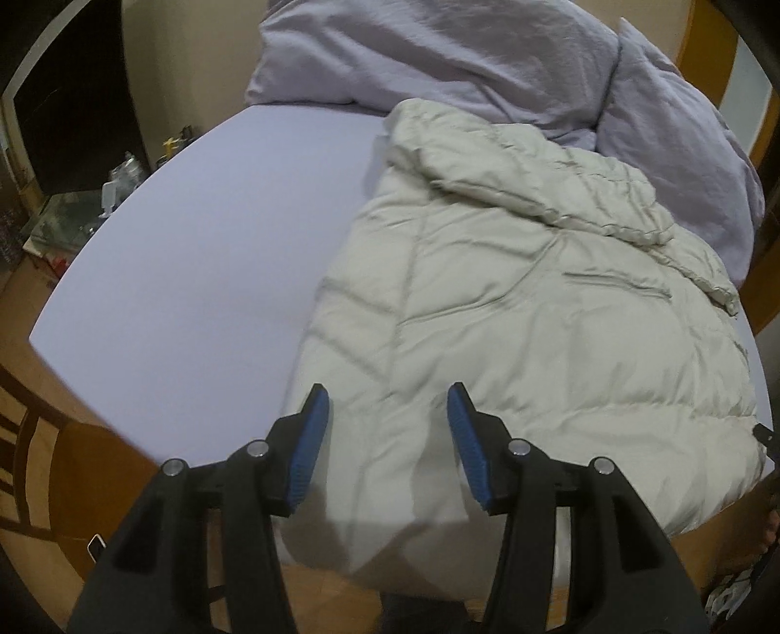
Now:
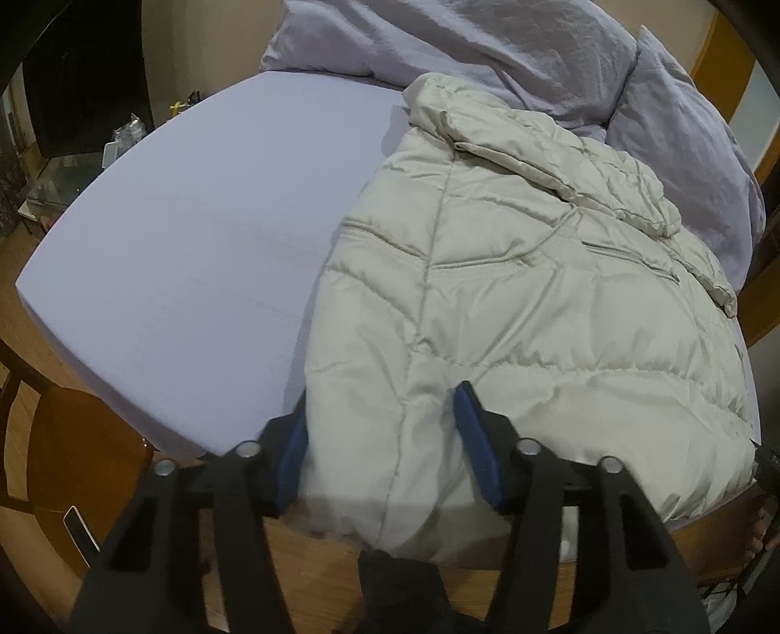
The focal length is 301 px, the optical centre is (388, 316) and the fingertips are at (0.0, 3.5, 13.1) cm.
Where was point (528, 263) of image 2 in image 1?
[503, 305]
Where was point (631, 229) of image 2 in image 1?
[619, 246]
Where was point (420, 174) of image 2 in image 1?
[395, 221]
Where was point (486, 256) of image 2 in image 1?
[459, 304]
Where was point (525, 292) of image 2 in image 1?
[499, 338]
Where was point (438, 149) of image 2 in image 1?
[414, 189]
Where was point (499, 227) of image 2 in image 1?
[474, 271]
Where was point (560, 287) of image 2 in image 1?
[536, 327]
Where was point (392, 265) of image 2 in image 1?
[364, 325]
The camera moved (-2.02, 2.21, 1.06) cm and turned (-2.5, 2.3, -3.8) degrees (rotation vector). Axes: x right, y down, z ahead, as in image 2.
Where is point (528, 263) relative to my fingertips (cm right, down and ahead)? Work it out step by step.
Same point in image 1: (503, 305)
Lens distortion: too large to triangulate
Depth: about 15.8 cm
Right of the camera: about 8.0 cm
Down from the camera: about -3.1 cm
From the fingertips = (right, down, depth) - fingertips = (8.0, -3.1, 15.8) - (0.0, 3.5, 13.1) = (8.0, -6.6, 2.7) cm
Would closing now pinch that exact spot? no
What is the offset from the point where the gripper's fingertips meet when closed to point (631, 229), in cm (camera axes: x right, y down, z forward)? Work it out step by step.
Same point in image 1: (619, 246)
Lens distortion: too large to triangulate
Depth: about 20.4 cm
Right of the camera: about 22.7 cm
Down from the camera: about -8.1 cm
From the fingertips = (right, down, depth) - fingertips = (22.7, -8.1, 20.4) - (0.0, 3.5, 13.1) = (22.7, -11.6, 7.3) cm
Would closing now pinch that exact spot? no
